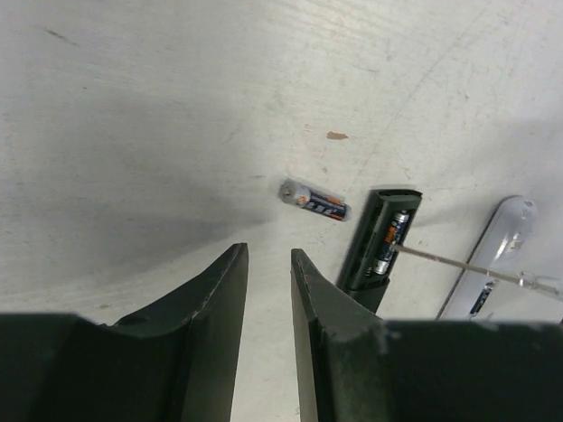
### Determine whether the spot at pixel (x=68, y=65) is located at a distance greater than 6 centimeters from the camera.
yes

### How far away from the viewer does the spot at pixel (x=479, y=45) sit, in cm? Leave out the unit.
18.2

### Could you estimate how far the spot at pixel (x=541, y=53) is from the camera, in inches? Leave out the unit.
8.4

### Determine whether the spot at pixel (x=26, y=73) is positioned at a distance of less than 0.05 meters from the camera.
no

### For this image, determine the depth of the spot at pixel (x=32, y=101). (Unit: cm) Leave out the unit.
9.9

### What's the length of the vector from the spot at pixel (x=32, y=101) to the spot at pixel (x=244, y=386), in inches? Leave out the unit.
7.8

